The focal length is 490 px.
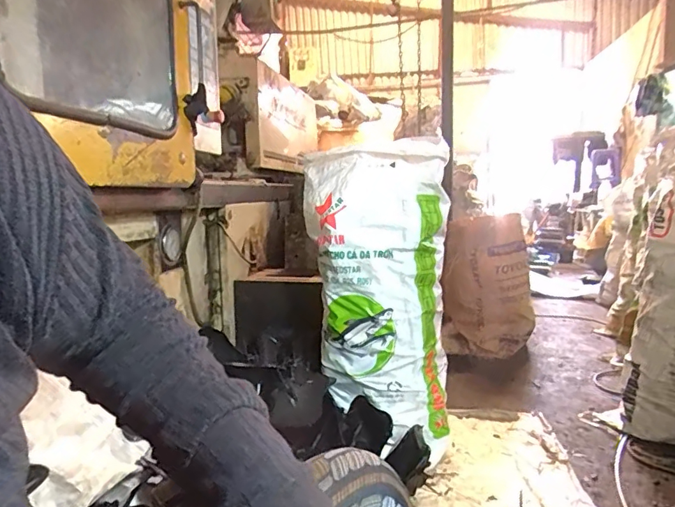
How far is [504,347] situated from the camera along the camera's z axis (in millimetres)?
2162

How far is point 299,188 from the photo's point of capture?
2.257 metres

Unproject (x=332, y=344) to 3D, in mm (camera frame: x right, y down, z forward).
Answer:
(-15, 255, 1366)

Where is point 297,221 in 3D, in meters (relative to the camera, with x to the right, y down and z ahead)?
(-0.179, -0.145, 2.189)

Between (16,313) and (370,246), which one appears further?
(370,246)

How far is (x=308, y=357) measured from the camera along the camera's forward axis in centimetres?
149.9

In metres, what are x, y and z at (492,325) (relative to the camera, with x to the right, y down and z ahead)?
(0.717, 0.336, 2.260)

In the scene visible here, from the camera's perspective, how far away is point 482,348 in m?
2.196

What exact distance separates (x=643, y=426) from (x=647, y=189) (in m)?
1.219

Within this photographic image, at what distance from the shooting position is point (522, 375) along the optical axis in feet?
6.563

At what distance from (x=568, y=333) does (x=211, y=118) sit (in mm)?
2084

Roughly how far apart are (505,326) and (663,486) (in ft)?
3.506

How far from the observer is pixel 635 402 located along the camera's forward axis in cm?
144.3

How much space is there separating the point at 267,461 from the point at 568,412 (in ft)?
5.301

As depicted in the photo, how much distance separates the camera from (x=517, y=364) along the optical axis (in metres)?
2.090

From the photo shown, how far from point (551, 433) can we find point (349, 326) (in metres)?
0.703

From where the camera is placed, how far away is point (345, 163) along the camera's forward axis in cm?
134.3

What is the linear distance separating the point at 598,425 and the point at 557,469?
335 millimetres

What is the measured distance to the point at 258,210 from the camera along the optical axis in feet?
7.062

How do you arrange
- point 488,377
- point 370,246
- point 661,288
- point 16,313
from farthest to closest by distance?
point 488,377 > point 661,288 > point 370,246 > point 16,313

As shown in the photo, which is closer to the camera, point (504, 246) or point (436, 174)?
point (436, 174)

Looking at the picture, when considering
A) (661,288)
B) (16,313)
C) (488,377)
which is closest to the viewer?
(16,313)

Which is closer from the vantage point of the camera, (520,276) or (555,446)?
(555,446)
